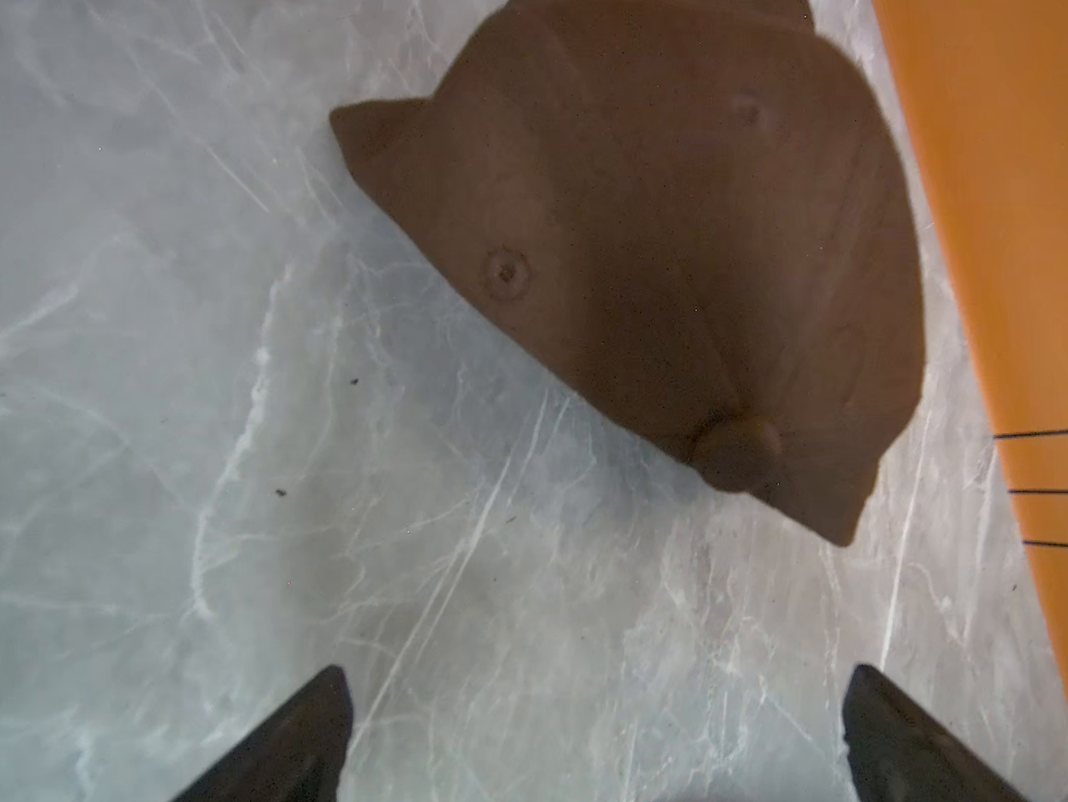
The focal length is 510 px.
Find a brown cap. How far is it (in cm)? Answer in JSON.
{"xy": [641, 177], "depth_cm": 8.9}
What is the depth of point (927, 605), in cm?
26.8
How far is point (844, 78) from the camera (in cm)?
10.1
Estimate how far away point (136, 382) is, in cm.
11.8
